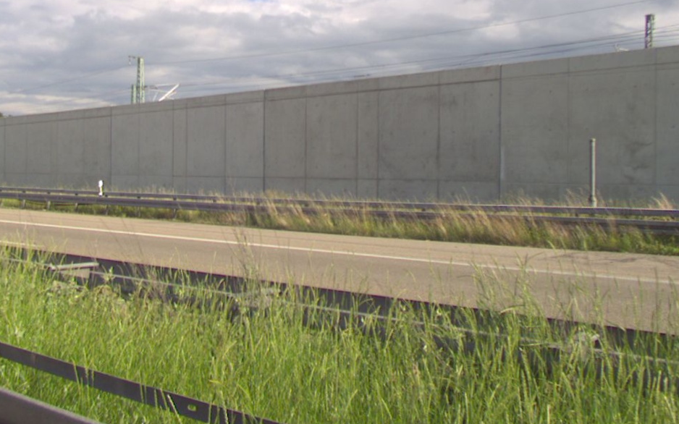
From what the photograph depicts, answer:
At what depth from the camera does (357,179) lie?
92.3ft

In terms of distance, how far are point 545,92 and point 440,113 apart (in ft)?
11.7

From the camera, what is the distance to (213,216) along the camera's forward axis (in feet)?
81.2

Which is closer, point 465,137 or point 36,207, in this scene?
point 465,137

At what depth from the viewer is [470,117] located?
25758mm

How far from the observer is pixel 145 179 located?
34438 millimetres

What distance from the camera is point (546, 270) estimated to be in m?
12.8

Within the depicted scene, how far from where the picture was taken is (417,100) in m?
26.7

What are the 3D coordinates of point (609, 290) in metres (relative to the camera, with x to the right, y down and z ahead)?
(3.59, 1.01, 10.70)

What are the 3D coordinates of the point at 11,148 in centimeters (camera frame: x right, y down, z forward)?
(-1955, -358, 4059)

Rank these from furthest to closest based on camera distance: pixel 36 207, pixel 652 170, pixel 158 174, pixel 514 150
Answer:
pixel 158 174, pixel 36 207, pixel 514 150, pixel 652 170

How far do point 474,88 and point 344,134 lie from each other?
17.5 feet

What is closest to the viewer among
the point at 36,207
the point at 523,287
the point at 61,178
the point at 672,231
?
the point at 523,287

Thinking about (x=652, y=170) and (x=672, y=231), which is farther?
(x=652, y=170)

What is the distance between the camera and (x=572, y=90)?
946 inches

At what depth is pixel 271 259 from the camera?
43.7 feet

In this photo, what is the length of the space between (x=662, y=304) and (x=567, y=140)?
15.3m

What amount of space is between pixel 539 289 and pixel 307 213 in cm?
1257

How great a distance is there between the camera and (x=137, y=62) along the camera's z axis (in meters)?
63.8

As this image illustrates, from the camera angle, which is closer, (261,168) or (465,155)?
(465,155)

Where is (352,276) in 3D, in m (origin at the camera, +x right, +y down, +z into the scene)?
(0.15, 0.94, 11.31)

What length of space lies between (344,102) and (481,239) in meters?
10.9

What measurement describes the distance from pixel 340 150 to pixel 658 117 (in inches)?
425
